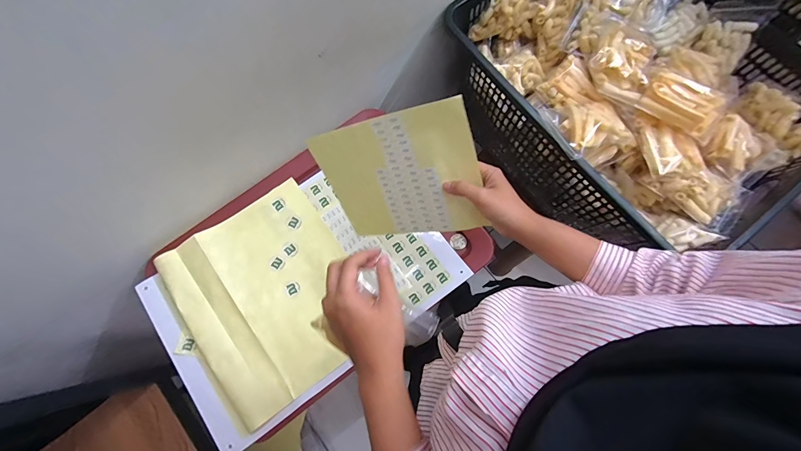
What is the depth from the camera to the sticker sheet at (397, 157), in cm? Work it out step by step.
Edge pixels: (334, 194), (477, 159)
Real size across the view ≈ 18.9 cm
Size in the image = √((477 - 334)² + (194 - 159)²) = 147 px
Focal length ≈ 340 px
Distance from the camera = focal length · real size / size in the image = 340 · 18.9 / 147 = 43.7 cm
